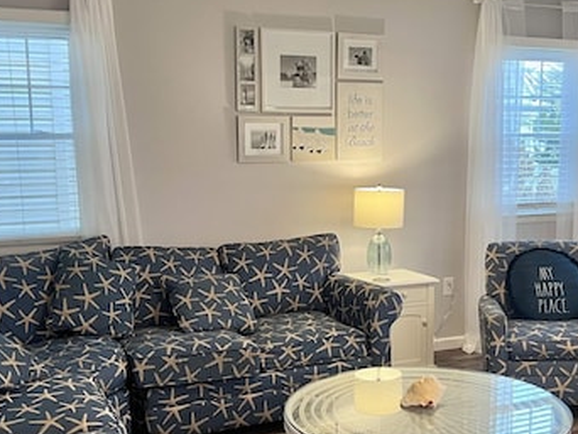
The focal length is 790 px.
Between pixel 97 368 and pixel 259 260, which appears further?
pixel 259 260

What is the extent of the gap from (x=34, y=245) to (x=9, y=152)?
1.66ft

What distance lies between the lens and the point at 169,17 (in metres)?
4.51

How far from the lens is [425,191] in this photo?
522cm

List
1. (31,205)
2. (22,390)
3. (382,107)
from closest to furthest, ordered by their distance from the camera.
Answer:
(22,390)
(31,205)
(382,107)

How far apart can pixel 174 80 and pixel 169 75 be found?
0.04 metres

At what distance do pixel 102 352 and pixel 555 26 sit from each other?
12.3 ft

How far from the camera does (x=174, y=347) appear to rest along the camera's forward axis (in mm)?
3699

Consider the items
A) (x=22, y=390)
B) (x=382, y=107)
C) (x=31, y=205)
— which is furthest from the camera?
(x=382, y=107)

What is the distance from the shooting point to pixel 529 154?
538 centimetres

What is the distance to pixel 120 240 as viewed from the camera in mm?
4379

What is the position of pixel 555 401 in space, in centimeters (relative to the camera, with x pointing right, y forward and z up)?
(102, 294, -70)

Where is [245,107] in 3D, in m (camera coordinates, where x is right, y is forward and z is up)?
(-0.25, 4.70, 0.65)

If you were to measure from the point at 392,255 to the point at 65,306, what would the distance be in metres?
2.22

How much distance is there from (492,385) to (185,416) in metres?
1.44

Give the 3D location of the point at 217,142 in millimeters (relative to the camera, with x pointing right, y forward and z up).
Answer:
(-419, 4671, 434)

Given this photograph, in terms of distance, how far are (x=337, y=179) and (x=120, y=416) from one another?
211 cm

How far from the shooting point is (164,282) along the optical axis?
414cm

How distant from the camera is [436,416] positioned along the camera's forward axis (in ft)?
9.20

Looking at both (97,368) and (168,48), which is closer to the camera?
(97,368)

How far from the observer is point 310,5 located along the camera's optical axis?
190 inches

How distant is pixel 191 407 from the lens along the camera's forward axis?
3.69 metres
